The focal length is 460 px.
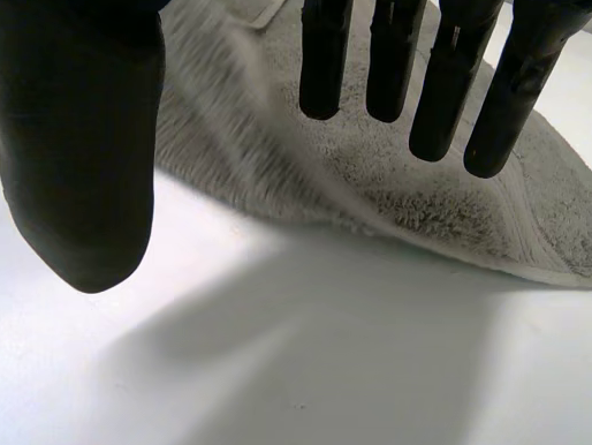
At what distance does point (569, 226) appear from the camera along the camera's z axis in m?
0.207

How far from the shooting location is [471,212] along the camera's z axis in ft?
0.651

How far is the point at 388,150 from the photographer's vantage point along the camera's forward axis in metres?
0.222

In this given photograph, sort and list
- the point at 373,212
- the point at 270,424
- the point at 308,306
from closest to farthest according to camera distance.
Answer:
the point at 270,424, the point at 308,306, the point at 373,212

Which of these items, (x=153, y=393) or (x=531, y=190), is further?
(x=531, y=190)

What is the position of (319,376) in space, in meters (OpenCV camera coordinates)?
(0.007, 0.046, 0.135)

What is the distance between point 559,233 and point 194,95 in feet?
0.611

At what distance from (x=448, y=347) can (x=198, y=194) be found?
109 millimetres

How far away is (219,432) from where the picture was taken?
0.391ft

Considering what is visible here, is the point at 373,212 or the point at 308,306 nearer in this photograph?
the point at 308,306

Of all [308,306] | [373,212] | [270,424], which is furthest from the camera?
[373,212]

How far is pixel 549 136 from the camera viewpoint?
269mm

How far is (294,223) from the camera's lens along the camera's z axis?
0.583 ft

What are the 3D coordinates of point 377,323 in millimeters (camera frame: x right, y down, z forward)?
(27, 34, 151)

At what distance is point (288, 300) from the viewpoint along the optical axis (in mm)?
152

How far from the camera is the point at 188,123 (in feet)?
0.704

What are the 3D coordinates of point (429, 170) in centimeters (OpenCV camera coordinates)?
(6.4, -2.5, 21.6)

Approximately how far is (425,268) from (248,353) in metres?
0.077

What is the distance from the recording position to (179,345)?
0.442 feet

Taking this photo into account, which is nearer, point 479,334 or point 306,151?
point 479,334

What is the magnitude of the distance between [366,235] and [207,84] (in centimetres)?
11.8

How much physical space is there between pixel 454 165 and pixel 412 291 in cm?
8.5

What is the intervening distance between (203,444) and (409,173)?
0.146m
